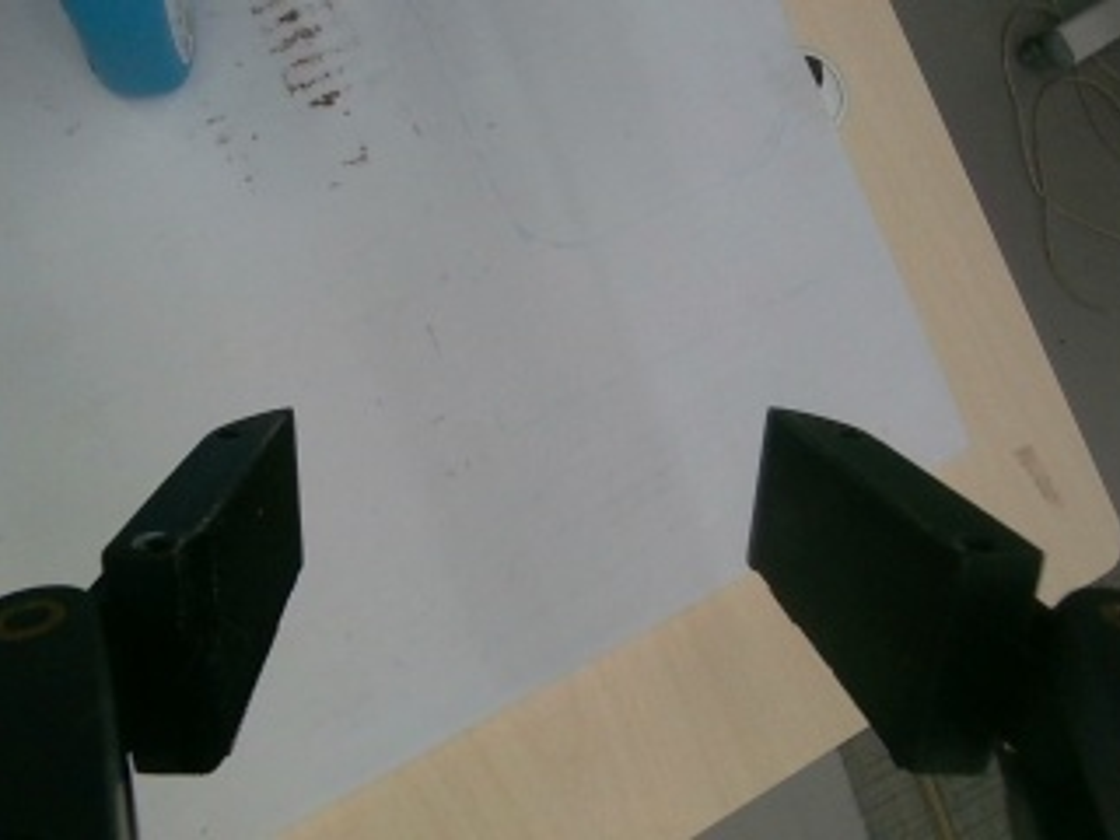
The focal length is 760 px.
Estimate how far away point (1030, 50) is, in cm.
133.6
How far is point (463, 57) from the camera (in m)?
0.390
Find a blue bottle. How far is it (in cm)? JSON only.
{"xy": [134, 36], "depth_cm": 30.7}
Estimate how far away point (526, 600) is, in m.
0.380
